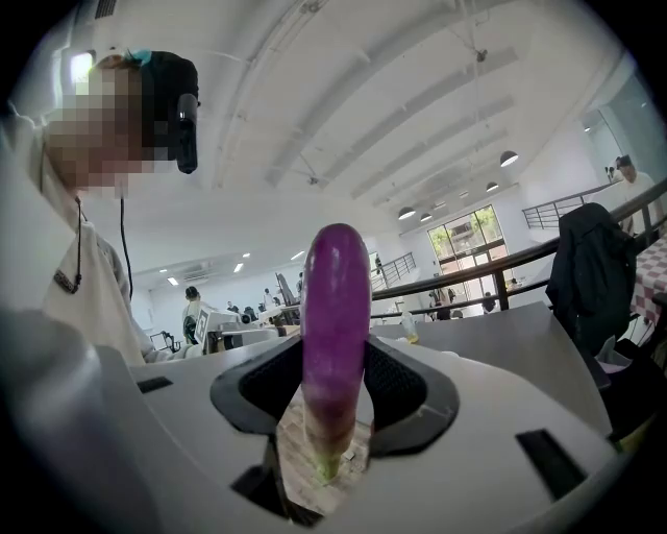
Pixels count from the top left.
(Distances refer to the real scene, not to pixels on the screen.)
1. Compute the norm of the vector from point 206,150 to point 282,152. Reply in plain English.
About 103.9 cm, straight-line.
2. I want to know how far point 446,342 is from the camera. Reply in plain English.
61.4 cm from the camera.
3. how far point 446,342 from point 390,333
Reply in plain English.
Best guess: 37.4 cm.
